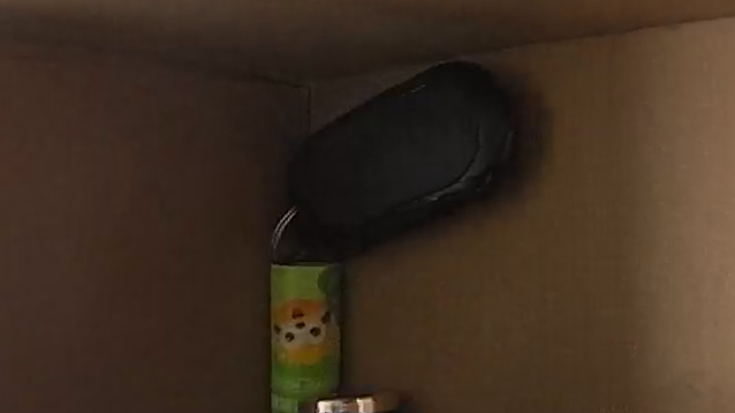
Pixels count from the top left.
Edge to edge, the black oval key fob @ [413, 159] spans 2.9 cm.
